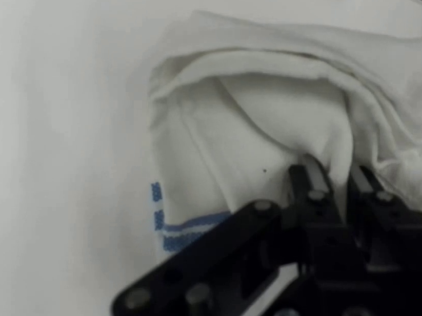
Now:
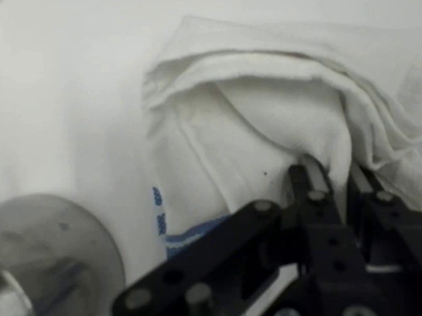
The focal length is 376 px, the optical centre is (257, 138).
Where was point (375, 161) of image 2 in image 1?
moved
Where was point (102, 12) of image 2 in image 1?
out of view
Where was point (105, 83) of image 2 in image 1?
out of view
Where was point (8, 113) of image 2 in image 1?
out of view
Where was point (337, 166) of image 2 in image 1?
moved
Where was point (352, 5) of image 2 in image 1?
out of view
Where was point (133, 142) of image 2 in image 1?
out of view
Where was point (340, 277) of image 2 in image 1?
on the gripper
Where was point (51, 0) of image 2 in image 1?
out of view
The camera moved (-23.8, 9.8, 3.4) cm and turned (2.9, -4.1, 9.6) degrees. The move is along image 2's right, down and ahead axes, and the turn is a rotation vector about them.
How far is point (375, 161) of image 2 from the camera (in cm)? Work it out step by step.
Match in image 1: it moved, so can't triangulate
Depth by eye ≈ 16.4 cm
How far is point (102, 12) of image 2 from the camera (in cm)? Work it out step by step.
Match in image 1: out of view, so can't triangulate
Depth by eye ≈ 18.7 cm
